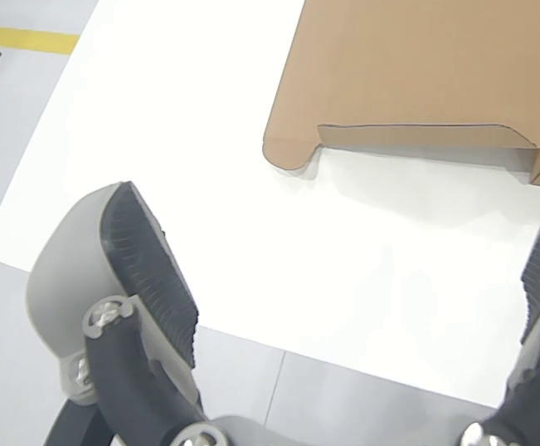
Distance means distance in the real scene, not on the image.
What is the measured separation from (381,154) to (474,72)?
117 mm

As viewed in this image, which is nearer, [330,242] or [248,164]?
[330,242]

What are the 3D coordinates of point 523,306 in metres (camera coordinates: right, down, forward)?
(0.218, 0.075, 0.317)

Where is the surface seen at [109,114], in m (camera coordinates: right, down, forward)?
(-0.194, -0.132, 0.508)

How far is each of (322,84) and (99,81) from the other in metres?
0.293

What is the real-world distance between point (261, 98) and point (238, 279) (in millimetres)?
199

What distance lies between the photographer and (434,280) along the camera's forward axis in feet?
1.135

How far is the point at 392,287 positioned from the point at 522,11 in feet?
0.933

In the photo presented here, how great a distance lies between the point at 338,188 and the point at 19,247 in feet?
1.217

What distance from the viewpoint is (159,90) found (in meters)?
0.493

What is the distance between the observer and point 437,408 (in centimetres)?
34.4

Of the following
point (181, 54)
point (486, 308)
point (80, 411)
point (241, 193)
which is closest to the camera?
point (80, 411)

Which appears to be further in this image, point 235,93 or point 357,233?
point 235,93

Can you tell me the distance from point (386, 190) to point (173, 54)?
0.317m

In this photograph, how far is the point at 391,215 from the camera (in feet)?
1.217

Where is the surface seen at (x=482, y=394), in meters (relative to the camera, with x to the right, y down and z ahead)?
(0.175, 0.144, 0.314)

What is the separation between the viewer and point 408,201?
36.8cm

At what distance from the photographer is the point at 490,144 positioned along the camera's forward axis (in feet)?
0.951

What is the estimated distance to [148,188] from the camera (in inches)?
18.25

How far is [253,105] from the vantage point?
447 millimetres

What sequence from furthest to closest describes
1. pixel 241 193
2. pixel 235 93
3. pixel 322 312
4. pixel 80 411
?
pixel 235 93
pixel 241 193
pixel 322 312
pixel 80 411

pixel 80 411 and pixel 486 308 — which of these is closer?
pixel 80 411

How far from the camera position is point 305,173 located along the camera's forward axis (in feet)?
1.339
